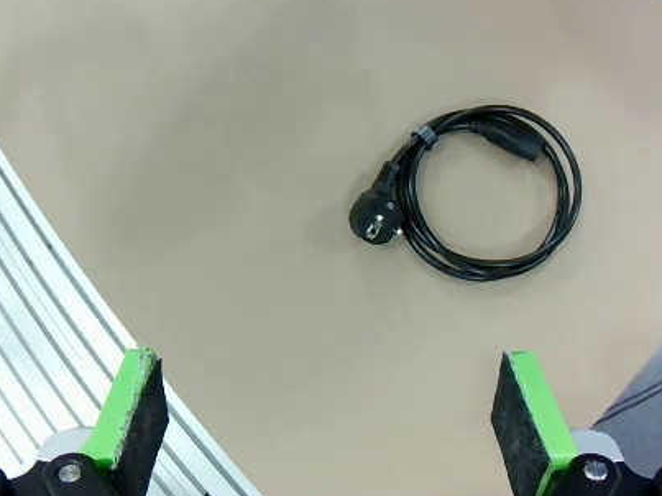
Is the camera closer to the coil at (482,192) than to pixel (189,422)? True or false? True.
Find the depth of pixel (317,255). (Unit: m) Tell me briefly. 0.465 m from the camera.
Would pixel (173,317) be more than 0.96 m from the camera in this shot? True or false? False.
